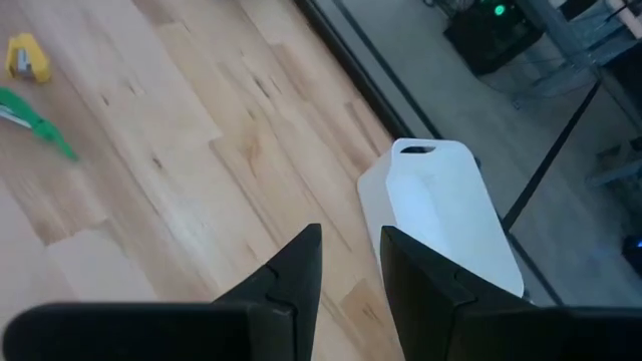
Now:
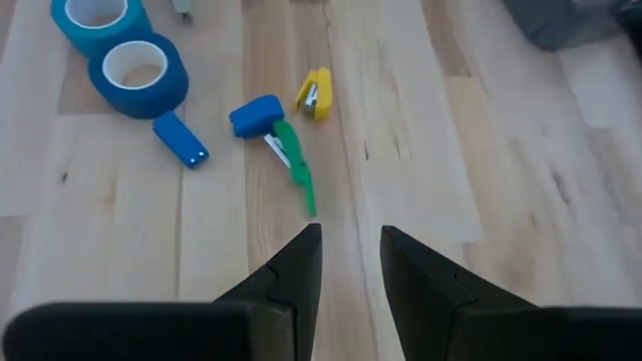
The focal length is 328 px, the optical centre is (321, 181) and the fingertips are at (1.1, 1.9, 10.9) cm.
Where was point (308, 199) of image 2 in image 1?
[64, 148]
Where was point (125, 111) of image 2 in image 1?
out of view
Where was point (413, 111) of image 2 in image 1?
[135, 59]
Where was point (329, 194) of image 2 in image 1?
[82, 139]
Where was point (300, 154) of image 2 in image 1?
[34, 113]
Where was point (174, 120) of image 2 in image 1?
out of view
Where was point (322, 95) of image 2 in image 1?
[34, 58]
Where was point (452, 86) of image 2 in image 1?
[162, 34]
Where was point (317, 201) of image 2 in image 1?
[73, 148]
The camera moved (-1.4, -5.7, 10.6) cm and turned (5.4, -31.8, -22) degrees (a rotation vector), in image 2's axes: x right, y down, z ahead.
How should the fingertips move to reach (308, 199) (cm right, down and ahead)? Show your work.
Same point in image 1: (64, 148)
Lens distortion: small
Corrected for the turn = (64, 148) rotated by (-5.4, 31.8, 22) degrees = (301, 139)
Shift in y = 139 − 199 = -60 px
Pixels from centre = 139 − 181 = -42 px
Depth = (focal length × move down − pixels from centre × move ahead) / shift = (328 × (-5.7) − (-42) × 10.6) / (-60) = (-1869.6 − (-445.2)) / (-60) = -1424.4 / (-60) = 23.7 cm
Right of the camera = (x − centre x) × depth / focal length = (308 − 321) × 23.7 / 328 = -0.9 cm
Down from the camera = (y − centre y) × depth / focal length = (199 − 181) × 23.7 / 328 = 1.3 cm
Offset = (right, down, depth) − fingertips = (-0.9, 1.3, 23.7) − (1.1, 1.9, 10.9) = (-2.0, -0.6, 12.8) cm
Between the fingers? no
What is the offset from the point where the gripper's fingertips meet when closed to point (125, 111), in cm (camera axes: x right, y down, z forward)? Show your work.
Same point in image 1: out of view, so can't triangulate
Estimated depth ≈ 23.8 cm
Right of the camera = (x − centre x) × depth / focal length = (125 − 321) × 23.8 / 328 = -14.2 cm
Down from the camera = (y − centre y) × depth / focal length = (111 − 181) × 23.8 / 328 = -5.1 cm
Offset = (right, down, depth) − fingertips = (-14.2, -5.1, 23.8) − (1.1, 1.9, 10.9) = (-15.3, -7.0, 12.9) cm
Between the fingers? no
